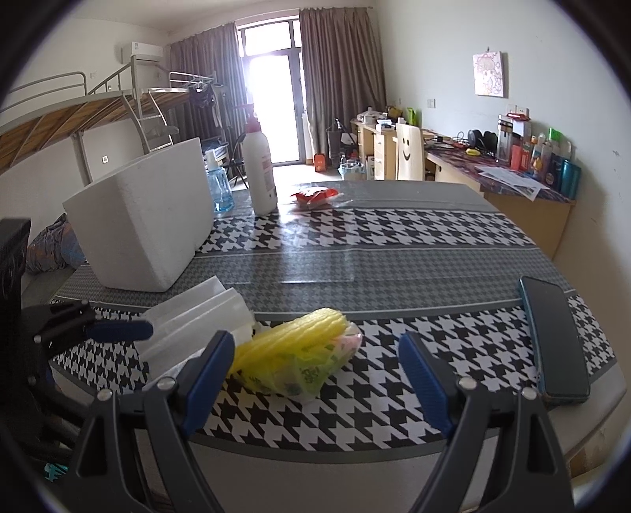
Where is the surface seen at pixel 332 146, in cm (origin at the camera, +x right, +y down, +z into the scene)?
(22.3, -166.2, 297.9)

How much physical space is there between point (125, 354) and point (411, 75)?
2.957 m

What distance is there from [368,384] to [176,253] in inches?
10.69

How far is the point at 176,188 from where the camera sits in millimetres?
266

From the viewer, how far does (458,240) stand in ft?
0.994

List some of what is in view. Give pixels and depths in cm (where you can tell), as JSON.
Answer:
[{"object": "pump bottle", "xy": [258, 173], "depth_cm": 36.5}, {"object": "dark phone", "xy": [552, 336]}, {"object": "houndstooth table", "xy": [394, 252], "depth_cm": 29.1}, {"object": "red packet", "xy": [315, 195], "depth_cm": 39.8}, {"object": "crumpled plastic bag", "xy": [311, 367], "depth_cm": 14.1}, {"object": "blue bottle", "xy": [219, 189], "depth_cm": 42.9}]

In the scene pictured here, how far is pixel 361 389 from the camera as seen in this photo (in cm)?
15.9

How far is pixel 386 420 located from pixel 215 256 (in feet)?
0.943

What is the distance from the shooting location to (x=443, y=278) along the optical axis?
0.245 metres

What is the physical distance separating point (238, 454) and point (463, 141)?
1.591 m

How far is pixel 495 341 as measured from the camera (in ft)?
0.555

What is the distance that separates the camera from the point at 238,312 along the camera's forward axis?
20.1 cm

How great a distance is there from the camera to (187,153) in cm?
27.8

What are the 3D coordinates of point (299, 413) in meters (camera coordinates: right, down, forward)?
(-0.012, 0.101, 0.147)

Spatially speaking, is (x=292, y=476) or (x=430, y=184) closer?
(x=292, y=476)

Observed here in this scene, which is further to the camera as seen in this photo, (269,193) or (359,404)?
(269,193)

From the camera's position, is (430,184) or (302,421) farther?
(430,184)

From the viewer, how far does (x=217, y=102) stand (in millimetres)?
2647
